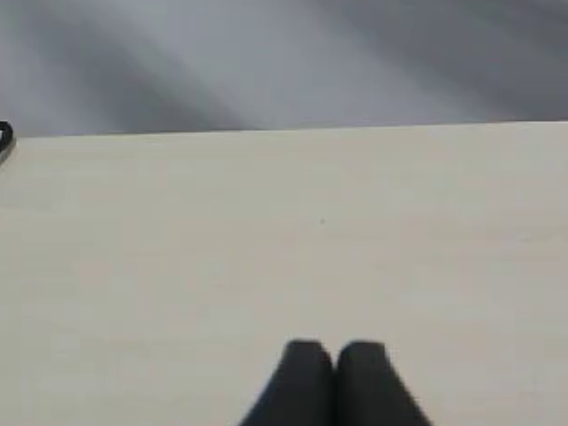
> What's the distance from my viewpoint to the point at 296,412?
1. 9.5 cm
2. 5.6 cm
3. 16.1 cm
1
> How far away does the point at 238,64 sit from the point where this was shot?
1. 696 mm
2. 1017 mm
2
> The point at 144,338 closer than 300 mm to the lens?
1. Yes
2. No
2
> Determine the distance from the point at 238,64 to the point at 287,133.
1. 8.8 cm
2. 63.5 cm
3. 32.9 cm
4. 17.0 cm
3
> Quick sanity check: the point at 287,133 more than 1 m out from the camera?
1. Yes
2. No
2
